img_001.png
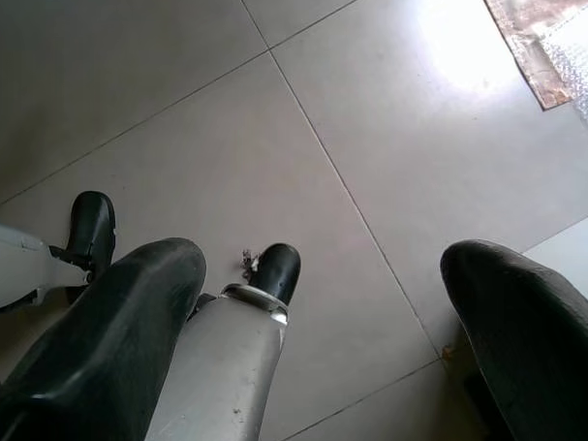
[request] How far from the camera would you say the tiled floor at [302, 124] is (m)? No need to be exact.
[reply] 0.65 m
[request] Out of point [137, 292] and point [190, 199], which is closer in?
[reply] Point [137, 292]
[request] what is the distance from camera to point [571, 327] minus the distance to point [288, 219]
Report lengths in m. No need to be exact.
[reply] -0.59 m
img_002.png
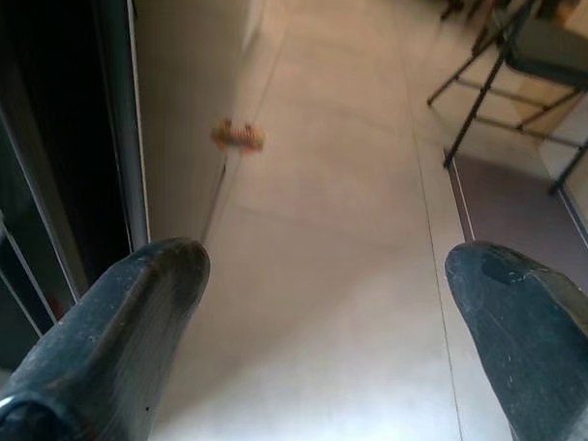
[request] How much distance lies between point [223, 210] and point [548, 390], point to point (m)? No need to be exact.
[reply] 1.00 m
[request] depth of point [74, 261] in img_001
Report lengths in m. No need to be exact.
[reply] 0.58 m
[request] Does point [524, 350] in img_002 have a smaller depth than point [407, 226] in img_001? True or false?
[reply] True
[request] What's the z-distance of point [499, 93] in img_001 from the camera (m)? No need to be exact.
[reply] 0.64 m
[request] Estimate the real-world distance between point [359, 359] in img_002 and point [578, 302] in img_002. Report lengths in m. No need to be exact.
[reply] 0.85 m
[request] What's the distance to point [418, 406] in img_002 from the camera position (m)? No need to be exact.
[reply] 0.82 m
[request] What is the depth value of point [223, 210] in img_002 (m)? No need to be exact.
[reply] 1.04 m
